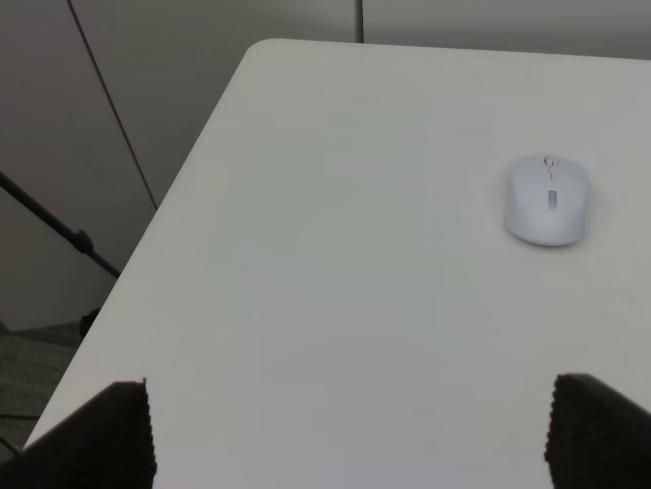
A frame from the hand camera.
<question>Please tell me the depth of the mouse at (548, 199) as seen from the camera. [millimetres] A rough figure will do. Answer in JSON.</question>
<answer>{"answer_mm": 442}</answer>
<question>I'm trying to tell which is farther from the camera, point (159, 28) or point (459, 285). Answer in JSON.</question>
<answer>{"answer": "point (159, 28)"}</answer>
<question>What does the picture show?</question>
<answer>A white computer mouse on an otherwise empty white tabletop, seen between two dark gripper fingers.</answer>
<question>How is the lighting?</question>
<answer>Soft and even, slightly dim</answer>
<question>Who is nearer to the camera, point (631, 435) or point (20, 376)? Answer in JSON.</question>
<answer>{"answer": "point (631, 435)"}</answer>
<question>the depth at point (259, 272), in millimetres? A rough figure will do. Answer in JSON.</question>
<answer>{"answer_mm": 426}</answer>
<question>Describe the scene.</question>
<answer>A white computer mouse sits toward the right side of a plain white table. Two dark gripper fingers reach in from the bottom corners. Grey panels stand behind the table, and a dark pole and some floor are visible at the left.</answer>
